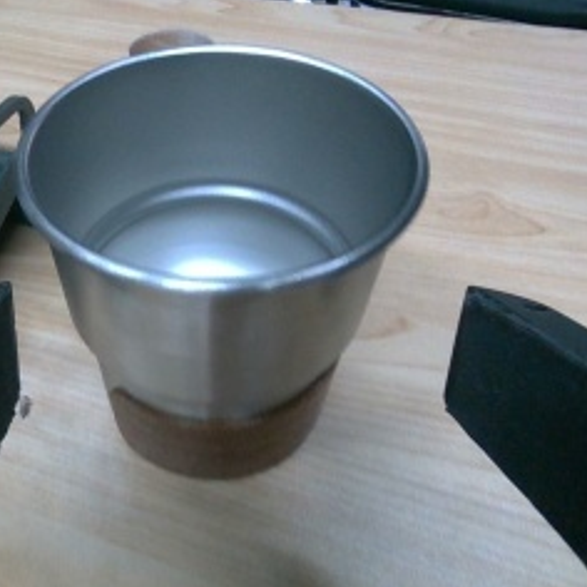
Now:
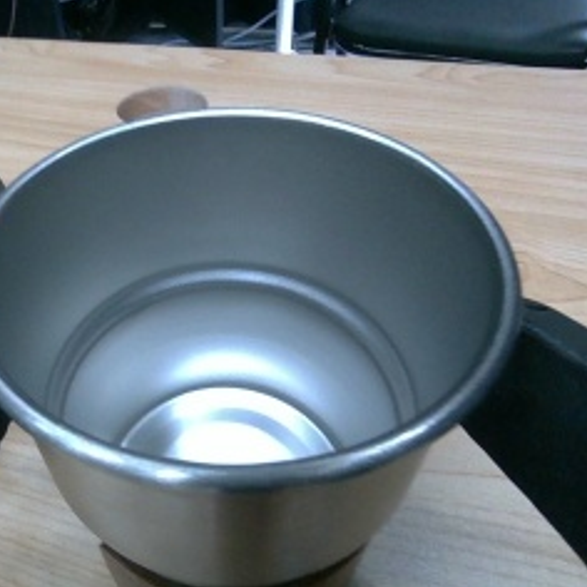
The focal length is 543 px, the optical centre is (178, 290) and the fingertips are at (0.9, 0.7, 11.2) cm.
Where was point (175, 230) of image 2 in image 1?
[179, 147]
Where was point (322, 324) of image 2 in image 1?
[289, 228]
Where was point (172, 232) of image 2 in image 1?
[177, 149]
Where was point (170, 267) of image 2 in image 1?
[174, 179]
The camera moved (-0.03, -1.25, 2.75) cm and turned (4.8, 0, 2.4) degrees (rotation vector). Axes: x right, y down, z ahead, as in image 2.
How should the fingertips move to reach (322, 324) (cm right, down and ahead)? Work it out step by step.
Same point in image 1: (289, 228)
Lens distortion: small
Without the rotation = (289, 228) rotated by (-4.8, 0, -2.4) degrees = (287, 269)
Shift in y = 269 − 324 = -55 px
Pixels from centre = 269 − 290 = -21 px
Depth = (focal length × move down − pixels from centre × move ahead) / shift = (543 × (-1.25) − (-21) × 2.75) / (-55) = (-678.75 − (-57.75)) / (-55) = -621 / (-55) = 11.3 cm
Right of the camera = (x − centre x) × depth / focal length = (322 − 178) × 11.3 / 543 = 3.0 cm
Down from the camera = (y − centre y) × depth / focal length = (324 − 290) × 11.3 / 543 = 0.7 cm
Offset = (right, down, depth) − fingertips = (3.0, 0.7, 11.3) − (0.9, 0.7, 11.2) = (2.1, 0.0, 0.1) cm
Would closing now pinch that exact spot? maybe
